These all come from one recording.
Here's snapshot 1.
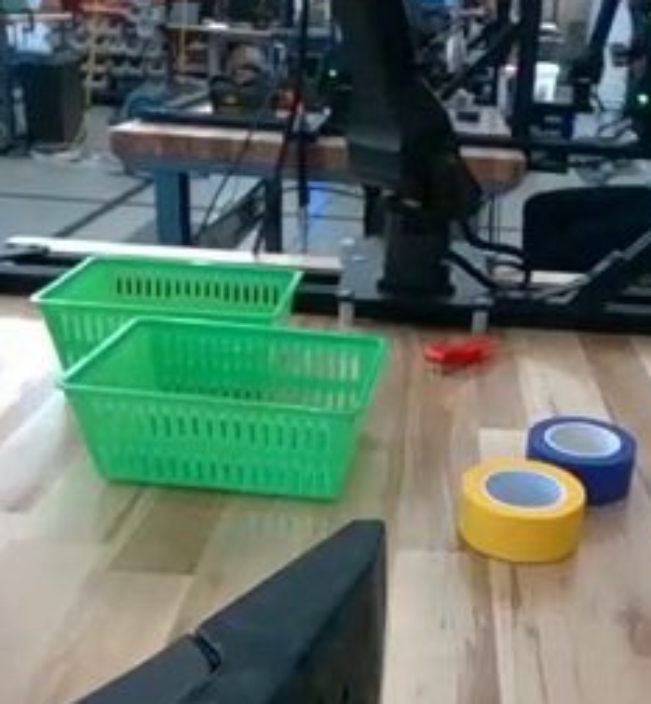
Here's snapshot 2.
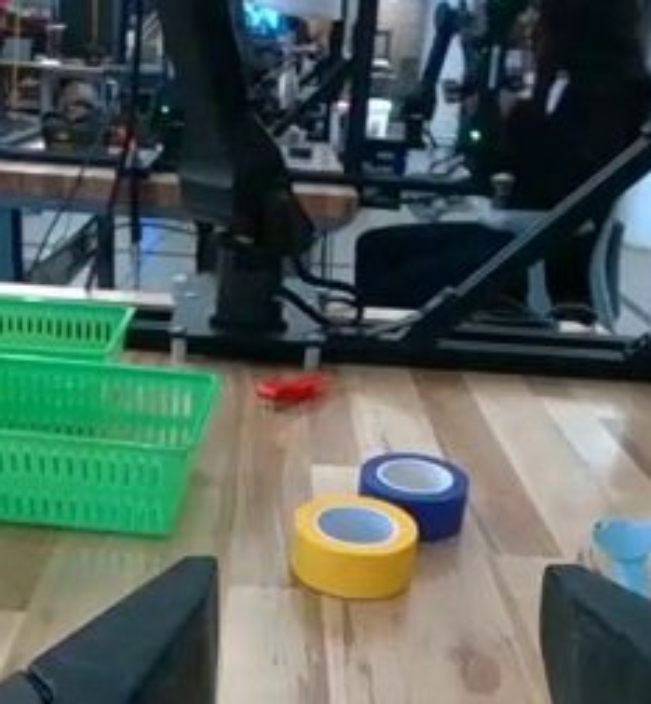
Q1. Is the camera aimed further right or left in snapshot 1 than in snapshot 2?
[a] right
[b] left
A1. [b]

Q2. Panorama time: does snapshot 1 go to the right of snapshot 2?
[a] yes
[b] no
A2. [b]

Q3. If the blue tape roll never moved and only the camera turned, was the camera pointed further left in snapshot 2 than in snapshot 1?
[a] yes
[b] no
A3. [b]

